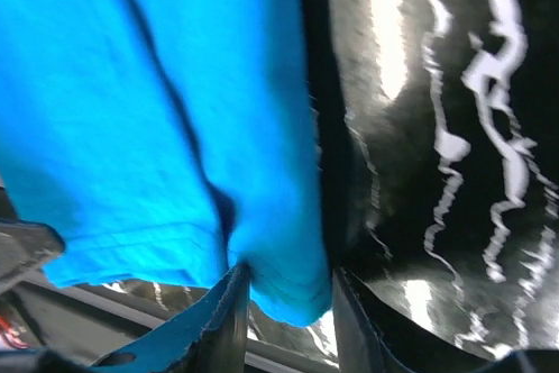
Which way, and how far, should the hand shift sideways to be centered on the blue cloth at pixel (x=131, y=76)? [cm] It comes to 4.9 centimetres left.
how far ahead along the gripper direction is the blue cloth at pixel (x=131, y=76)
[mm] Approx. 41 millimetres.
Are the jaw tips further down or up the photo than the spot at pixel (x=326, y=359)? The jaw tips are further up in the photo.
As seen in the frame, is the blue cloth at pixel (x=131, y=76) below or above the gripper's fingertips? In the frame, the blue cloth at pixel (x=131, y=76) is above the gripper's fingertips.
